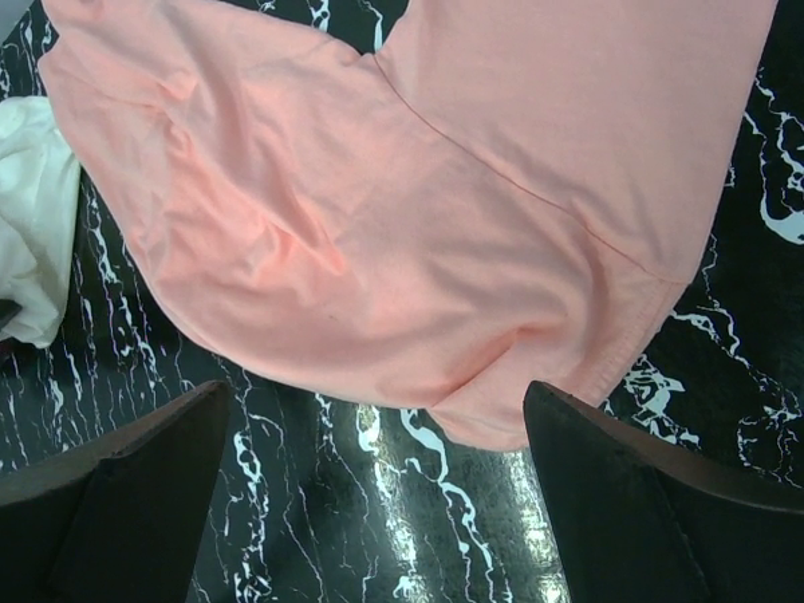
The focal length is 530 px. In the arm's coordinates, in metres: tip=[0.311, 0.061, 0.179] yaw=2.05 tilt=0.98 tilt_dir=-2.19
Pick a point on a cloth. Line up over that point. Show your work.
Cloth: at (438, 221)
Going straight down, the gripper lands at: (532, 355)
Gap right in the image ≈ -0.053 m
Gap up in the image ≈ 0.071 m
Image right, in the arm's axes = (cos(yaw), sin(yaw)) = (cos(2.05), sin(2.05)) = (-0.461, 0.887)
Image up, in the arm's axes = (-sin(yaw), cos(yaw)) = (-0.887, -0.461)
Move = gap right × image right + gap up × image up = -0.053 × (-0.461, 0.887) + 0.071 × (-0.887, -0.461) = (-0.039, -0.080) m
Goal = tip + move = (0.311, 0.061) + (-0.039, -0.080) = (0.272, -0.019) m
Distance to move = √((-0.039)² + (-0.080)²) = 0.089 m
Lined up before moving (within 0.02 m)? 0.089 ≥ 0.02, so no
